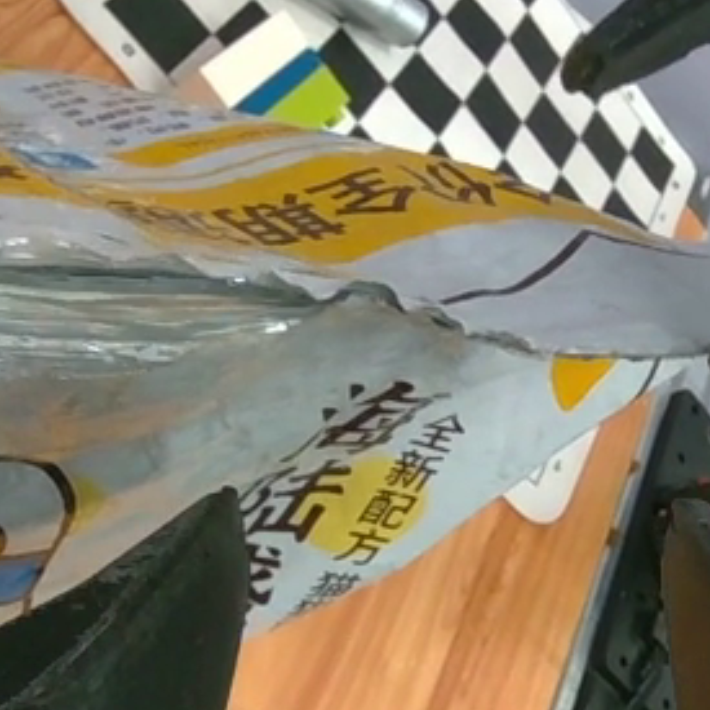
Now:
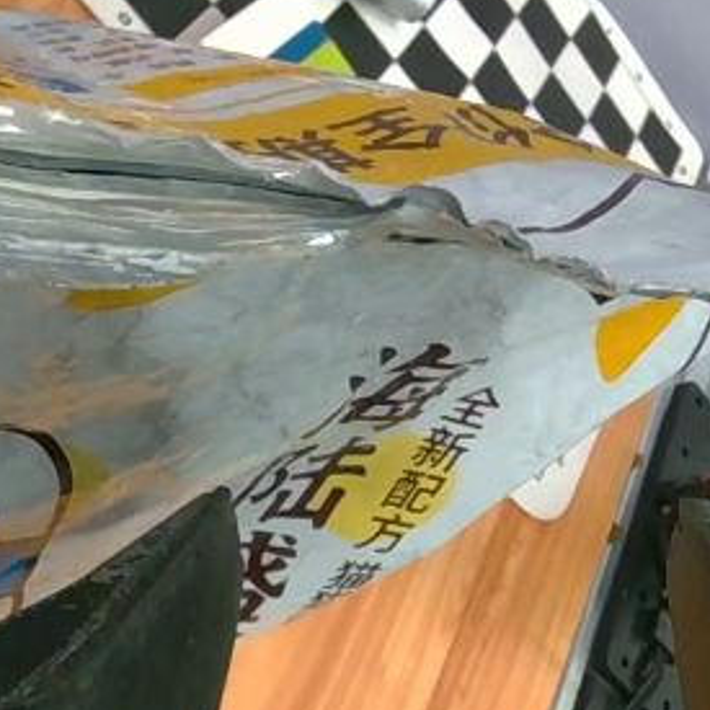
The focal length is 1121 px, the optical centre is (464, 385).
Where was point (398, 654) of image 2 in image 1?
[399, 652]
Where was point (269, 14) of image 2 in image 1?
[265, 42]
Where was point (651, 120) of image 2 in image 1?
[644, 137]
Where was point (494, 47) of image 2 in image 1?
[486, 70]
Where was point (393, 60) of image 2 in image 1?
[387, 84]
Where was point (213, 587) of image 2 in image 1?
on the gripper
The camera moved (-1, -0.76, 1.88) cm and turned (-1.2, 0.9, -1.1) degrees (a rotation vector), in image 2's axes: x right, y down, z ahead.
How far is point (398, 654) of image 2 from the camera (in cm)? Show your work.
In image 1: (399, 652)
Lens distortion: small
With the camera's turn undone = (399, 652) rotated by (1.2, -0.9, 1.1) degrees = (377, 626)
Disparity in y = 626 - 654 = -28 px
Pixels from centre = 626 - 385 = 241 px
Depth = (focal length * move down - pixels from centre * move ahead) / disparity = (1121 * (-0.76) - 241 * 1.88) / (-28) = (-851.96 - 453.08) / (-28) = -1305.04 / (-28) = 46.6 cm
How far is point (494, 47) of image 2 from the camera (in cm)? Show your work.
In image 1: (486, 70)
Lens distortion: small
With the camera's turn undone = (486, 70) rotated by (1.2, -0.9, 1.1) degrees = (475, 45)
Disparity in x = 475 - 494 = -19 px
Pixels from centre = 475 - 464 = 11 px
Depth = (focal length * move right - pixels from centre * move ahead) / disparity = (1121 * (-1) - 11 * 1.88) / (-19) = (-1121 - 20.68) / (-19) = -1141.68 / (-19) = 60.1 cm
